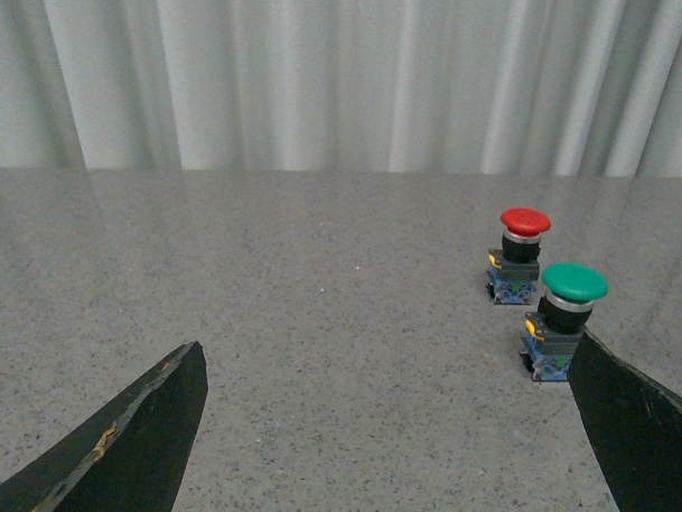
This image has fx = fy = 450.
- Distance of the spot at (328, 320) relative to the spot at (141, 445), in m? Roughly is fine.
= 0.29
- How far does the spot at (157, 487) lie from the point of view of this shot, in m? Roughly is fine.
= 0.08
- Need the closer of the spot at (61, 352) and the spot at (141, 445) to the camera.
= spot at (141, 445)
- Relative to the camera, is the spot at (78, 324) nearer than the spot at (356, 34)?
= yes
- What's the range from the camera to the spot at (657, 66), in m? Roughly is fine.
= 0.61
- What's the camera depth reading for the spot at (328, 320), in m? Roughly is fine.
= 0.36
- Estimate the true distance between the spot at (61, 352) and the spot at (78, 324). Report lengths in m. Roughly is fine.
= 0.03
